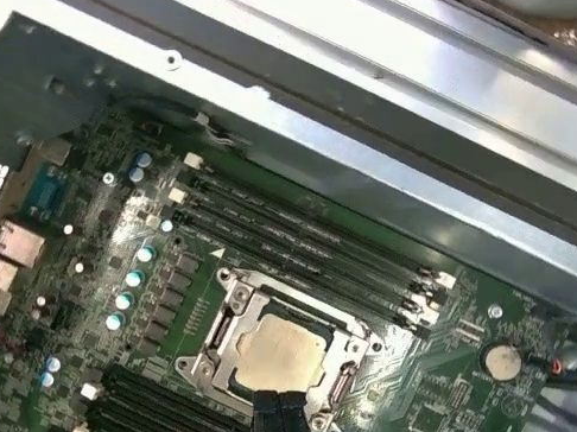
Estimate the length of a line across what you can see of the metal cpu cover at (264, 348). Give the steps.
True size ≈ 8.2 cm
Edge pixels: (213, 324), (348, 389)
Apparent size = √((348 - 213)² + (389 - 324)²) = 150 px
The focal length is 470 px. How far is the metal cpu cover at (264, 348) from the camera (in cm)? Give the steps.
Distance from the camera = focal length · true size / apparent size = 470 · 8.2 / 150 = 25.7 cm
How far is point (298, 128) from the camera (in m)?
0.115
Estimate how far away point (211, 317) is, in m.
0.264
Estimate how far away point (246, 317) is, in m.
0.258
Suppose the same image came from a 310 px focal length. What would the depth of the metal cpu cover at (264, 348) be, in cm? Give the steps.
Distance from the camera = focal length · true size / apparent size = 310 · 8.2 / 150 = 16.9 cm
